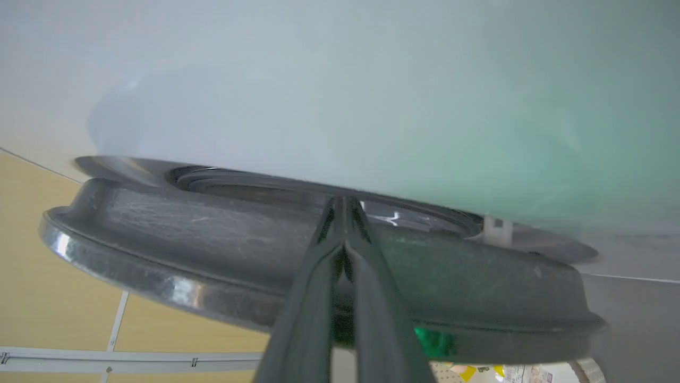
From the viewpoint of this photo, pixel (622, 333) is 38.3 centimeters away.
